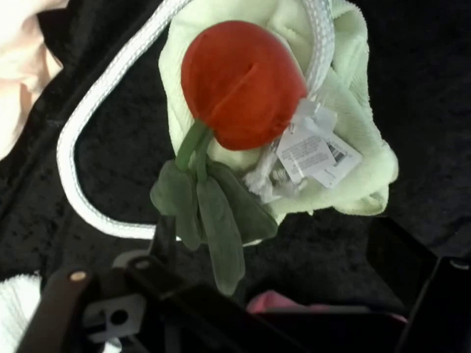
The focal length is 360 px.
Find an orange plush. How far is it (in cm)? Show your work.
Pixel: (244, 85)
Edges: (196, 37), (284, 128)
Apparent size = √((284 − 196)² + (128 − 37)²) = 127 px
Physical size ≈ 7.8 cm
Depth = focal length × physical size ÷ apparent size = 360 × 7.8 ÷ 127 = 22.1 cm
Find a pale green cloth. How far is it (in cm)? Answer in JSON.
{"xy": [357, 197], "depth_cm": 24.6}
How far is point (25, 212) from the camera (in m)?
0.327
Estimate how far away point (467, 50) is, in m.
0.273
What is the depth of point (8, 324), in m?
0.320
